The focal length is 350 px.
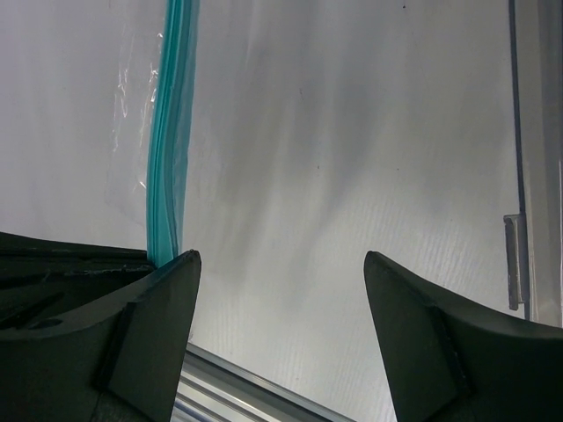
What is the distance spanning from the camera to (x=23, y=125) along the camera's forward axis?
37.0 centimetres

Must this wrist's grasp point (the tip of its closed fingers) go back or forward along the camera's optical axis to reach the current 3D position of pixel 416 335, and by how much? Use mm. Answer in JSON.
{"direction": "back", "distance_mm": 57}

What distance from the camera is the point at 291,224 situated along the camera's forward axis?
264 millimetres

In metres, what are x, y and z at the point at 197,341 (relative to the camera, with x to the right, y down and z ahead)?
(-0.091, 0.132, 0.357)

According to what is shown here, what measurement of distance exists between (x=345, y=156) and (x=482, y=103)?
0.08 meters

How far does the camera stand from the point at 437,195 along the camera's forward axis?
213 millimetres

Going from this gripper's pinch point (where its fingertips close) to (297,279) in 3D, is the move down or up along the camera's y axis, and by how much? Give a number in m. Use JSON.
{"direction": "down", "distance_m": 0.032}

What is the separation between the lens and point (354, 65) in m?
0.21

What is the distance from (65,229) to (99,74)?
0.19 m

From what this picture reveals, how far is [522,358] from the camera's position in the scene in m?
0.05

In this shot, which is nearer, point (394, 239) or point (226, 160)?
point (394, 239)

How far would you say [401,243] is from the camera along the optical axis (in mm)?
232

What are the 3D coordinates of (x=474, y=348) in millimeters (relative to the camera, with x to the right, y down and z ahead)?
(36, 25, 64)

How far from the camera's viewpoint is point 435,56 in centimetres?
19.1

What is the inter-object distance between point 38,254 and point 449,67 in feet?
0.70

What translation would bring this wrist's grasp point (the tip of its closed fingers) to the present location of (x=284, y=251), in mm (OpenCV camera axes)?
(1, 10, 126)

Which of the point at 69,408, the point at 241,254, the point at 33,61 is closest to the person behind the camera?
the point at 69,408

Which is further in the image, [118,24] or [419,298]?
[118,24]

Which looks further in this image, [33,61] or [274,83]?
[33,61]

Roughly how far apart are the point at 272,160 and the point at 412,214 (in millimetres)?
105

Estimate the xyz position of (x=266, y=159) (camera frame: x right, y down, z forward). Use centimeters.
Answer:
(-1.4, -4.1, 25.7)

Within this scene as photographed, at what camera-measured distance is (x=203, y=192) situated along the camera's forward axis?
0.29 meters

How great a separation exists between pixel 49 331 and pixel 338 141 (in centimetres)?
19.6

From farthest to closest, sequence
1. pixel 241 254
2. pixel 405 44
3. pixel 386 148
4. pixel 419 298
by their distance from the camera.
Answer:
pixel 241 254, pixel 386 148, pixel 405 44, pixel 419 298

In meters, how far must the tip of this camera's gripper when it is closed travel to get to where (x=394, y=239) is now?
0.11

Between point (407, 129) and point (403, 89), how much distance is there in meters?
0.02

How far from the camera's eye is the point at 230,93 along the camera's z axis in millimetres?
252
